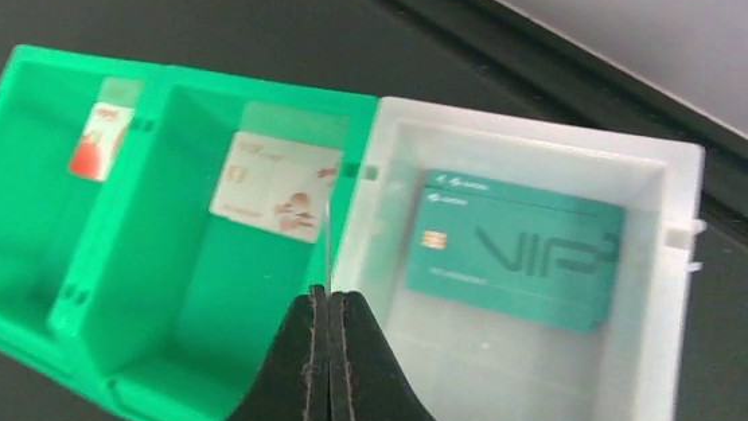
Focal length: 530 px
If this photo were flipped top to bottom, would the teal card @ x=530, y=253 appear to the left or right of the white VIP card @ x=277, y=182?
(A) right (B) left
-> (A) right
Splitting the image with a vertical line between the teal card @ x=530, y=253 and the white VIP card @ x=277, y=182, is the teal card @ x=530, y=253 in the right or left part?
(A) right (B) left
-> (A) right
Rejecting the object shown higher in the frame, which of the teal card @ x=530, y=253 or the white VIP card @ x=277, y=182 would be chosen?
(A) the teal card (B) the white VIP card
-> (A) the teal card
